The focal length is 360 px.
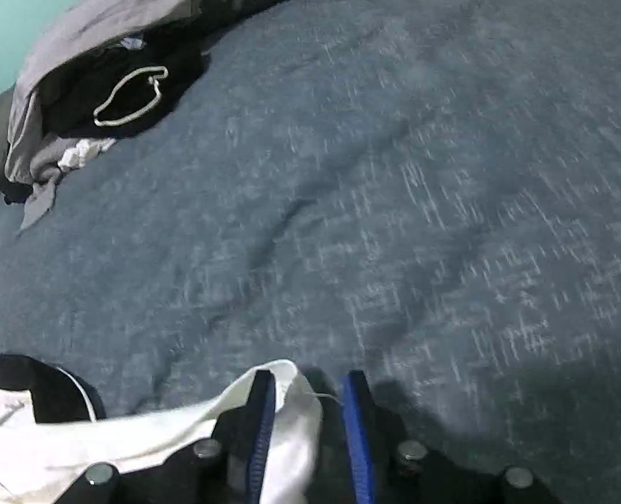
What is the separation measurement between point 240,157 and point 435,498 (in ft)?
0.853

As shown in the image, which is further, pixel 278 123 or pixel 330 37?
pixel 330 37

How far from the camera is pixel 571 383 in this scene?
0.102 meters

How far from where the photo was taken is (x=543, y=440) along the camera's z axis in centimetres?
9.5

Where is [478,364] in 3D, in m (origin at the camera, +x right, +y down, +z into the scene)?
(0.066, 0.042, 0.123)

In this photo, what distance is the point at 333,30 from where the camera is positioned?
0.371m

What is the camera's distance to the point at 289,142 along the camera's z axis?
10.02 inches

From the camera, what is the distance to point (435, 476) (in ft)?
0.212

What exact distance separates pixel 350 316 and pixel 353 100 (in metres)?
0.181

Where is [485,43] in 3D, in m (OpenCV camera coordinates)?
(0.157, -0.194, 0.254)

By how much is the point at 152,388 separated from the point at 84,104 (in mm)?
479

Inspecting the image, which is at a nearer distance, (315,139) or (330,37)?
(315,139)

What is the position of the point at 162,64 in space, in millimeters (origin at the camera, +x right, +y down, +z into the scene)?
(-209, -276, 429)

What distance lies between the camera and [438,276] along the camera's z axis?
15.1 centimetres

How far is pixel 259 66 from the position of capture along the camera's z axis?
38.2 centimetres

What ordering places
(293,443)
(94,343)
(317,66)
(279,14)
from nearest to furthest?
(293,443), (94,343), (317,66), (279,14)

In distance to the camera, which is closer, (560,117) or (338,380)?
(338,380)

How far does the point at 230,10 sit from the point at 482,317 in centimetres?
67.7

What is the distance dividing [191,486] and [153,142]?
1.282 ft

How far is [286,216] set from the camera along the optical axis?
20.7cm

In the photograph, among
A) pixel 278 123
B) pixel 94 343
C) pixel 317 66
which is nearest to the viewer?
pixel 94 343

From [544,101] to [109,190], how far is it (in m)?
0.416

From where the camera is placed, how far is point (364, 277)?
0.164 meters
